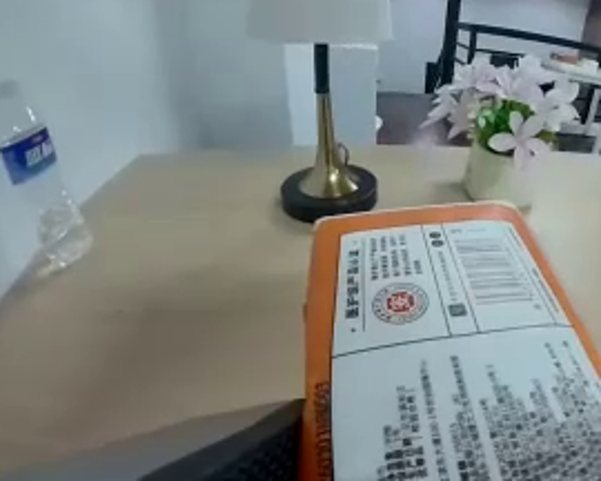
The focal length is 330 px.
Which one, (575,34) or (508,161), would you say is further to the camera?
(575,34)

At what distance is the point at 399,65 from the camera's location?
5.31 metres

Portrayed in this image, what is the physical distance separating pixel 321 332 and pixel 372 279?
0.90 inches

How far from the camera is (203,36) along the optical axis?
86.3cm

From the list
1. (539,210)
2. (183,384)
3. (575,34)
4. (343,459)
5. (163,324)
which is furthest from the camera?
(575,34)

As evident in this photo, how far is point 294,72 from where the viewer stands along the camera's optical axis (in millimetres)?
973

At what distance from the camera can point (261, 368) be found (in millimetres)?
279

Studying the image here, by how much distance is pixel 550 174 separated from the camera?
46.7cm

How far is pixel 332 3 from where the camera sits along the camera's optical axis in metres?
0.30

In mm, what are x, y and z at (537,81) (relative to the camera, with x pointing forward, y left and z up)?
(306, -260, 200)

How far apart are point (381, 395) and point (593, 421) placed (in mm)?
54

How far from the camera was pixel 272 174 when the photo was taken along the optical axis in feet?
1.86

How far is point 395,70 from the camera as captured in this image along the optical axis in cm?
531.1

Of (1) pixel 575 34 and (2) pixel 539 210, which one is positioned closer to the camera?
(2) pixel 539 210

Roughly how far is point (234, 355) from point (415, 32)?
252.15 inches

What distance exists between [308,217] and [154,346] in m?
0.22

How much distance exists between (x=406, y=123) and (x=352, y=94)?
238.4 centimetres

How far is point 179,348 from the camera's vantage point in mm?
314

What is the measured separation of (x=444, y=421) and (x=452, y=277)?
44mm

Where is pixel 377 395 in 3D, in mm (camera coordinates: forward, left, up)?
(81, -17, -39)

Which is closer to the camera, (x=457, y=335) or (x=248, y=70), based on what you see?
(x=457, y=335)

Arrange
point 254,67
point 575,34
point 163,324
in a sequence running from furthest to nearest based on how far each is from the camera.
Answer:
point 575,34 → point 254,67 → point 163,324

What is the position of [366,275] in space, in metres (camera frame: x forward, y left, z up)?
(0.108, -0.020, -0.011)
